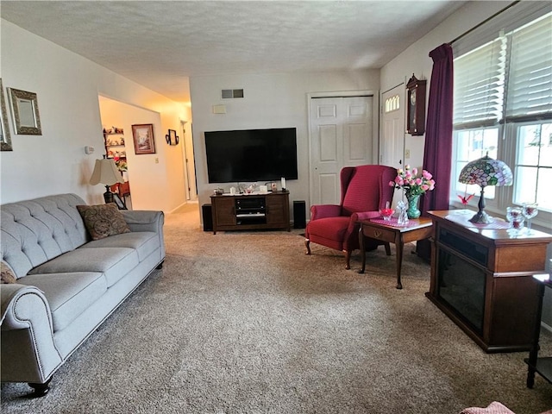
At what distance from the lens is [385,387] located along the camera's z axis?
174 centimetres

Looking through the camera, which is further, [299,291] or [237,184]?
[237,184]

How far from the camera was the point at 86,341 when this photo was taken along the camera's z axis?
2.30 m

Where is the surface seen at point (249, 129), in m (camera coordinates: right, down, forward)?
(-0.42, -1.25, 5.31)

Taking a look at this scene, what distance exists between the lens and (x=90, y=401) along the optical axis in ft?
5.71

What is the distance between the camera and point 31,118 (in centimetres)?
307

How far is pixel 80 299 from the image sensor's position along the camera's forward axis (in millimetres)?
2086

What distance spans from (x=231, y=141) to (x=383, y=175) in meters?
2.61

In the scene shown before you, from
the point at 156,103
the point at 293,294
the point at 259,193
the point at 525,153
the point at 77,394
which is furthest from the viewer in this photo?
the point at 156,103

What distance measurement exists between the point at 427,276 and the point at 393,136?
231cm

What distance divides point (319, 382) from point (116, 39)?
3620 mm

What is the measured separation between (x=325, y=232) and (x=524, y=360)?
210 cm

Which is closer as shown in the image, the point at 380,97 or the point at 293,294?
the point at 293,294

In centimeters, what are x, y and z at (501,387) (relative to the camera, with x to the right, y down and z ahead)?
(117, 94, 171)

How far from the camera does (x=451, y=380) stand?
1772mm

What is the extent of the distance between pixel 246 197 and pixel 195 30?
2.50 metres

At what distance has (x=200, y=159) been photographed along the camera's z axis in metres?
5.41

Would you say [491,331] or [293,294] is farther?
[293,294]

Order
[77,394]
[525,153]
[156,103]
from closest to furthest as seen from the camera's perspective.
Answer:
1. [77,394]
2. [525,153]
3. [156,103]

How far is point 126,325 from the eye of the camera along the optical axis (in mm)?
2494

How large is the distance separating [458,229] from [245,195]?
3.34m

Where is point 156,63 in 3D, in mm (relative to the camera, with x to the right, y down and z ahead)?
(-1565, -1882, 4312)

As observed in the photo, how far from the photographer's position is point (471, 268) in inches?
86.4
